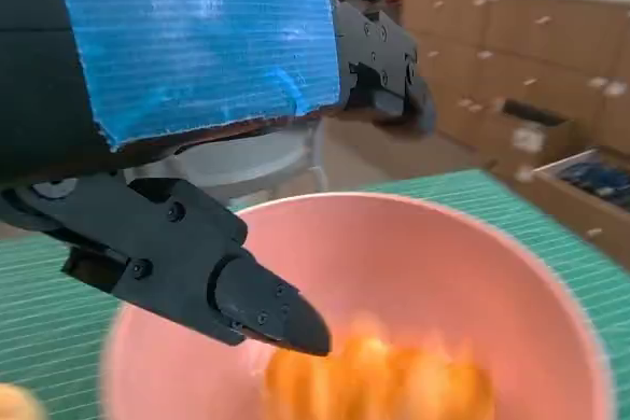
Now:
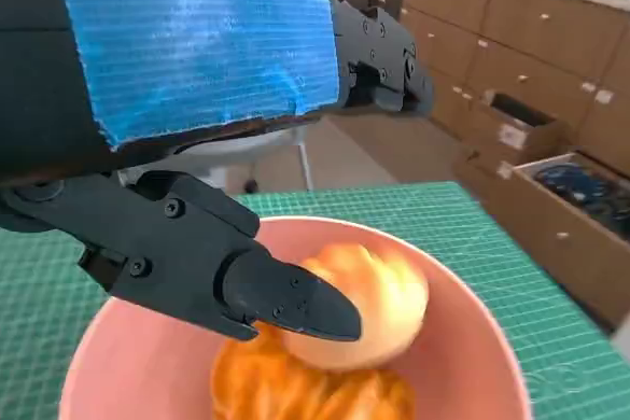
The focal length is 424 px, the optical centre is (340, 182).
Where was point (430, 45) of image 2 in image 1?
[431, 63]
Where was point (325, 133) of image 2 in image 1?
[340, 159]
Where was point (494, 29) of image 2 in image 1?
[495, 39]
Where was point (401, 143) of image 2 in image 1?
[416, 161]
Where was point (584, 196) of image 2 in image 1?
[611, 190]
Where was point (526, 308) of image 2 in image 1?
[571, 275]
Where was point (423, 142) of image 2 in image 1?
[439, 158]
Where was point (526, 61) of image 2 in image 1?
[530, 66]
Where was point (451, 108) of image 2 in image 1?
[462, 121]
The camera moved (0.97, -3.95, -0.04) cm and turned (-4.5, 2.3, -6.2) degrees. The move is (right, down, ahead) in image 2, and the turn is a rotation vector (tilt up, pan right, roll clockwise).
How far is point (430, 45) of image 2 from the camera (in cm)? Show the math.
Match in image 1: (431, 63)
Lens distortion: small
Corrected for the turn = (431, 63) rotated by (4.5, -2.3, 6.2) degrees = (430, 37)
Disparity in y = 37 − 45 = -8 px, too small to triangulate
Estimated depth ≈ 227.4 cm
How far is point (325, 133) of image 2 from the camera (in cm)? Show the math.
Match in image 1: (340, 159)
Lens distortion: small
Corrected for the turn = (340, 159) rotated by (4.5, -2.3, 6.2) degrees = (327, 125)
Disparity in y = 125 − 133 = -8 px, too small to triangulate
Estimated depth ≈ 200.8 cm
